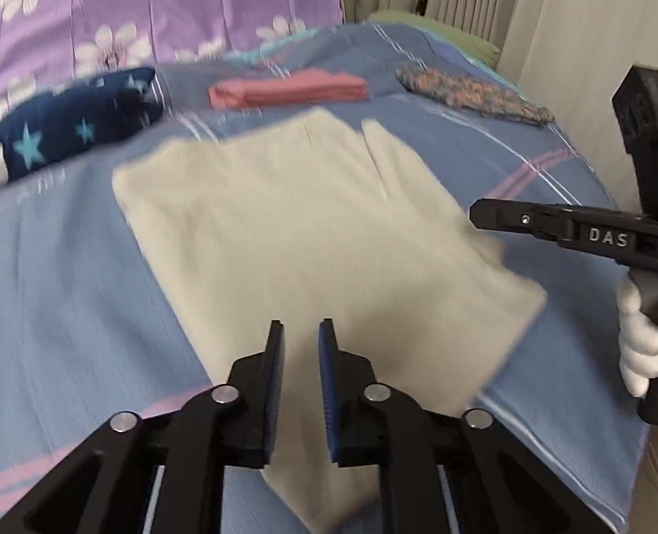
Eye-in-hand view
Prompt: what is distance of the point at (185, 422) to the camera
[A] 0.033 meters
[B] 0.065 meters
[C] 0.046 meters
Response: [B] 0.065 meters

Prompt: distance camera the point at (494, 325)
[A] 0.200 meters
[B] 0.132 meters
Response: [A] 0.200 meters

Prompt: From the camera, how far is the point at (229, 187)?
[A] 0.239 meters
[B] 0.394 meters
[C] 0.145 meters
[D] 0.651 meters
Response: [A] 0.239 meters

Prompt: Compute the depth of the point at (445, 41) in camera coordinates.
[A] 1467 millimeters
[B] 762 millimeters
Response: [B] 762 millimeters

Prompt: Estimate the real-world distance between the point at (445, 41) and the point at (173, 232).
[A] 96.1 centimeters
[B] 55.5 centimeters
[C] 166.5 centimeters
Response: [A] 96.1 centimeters

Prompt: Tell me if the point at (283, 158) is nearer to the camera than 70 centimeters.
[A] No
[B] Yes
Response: [B] Yes

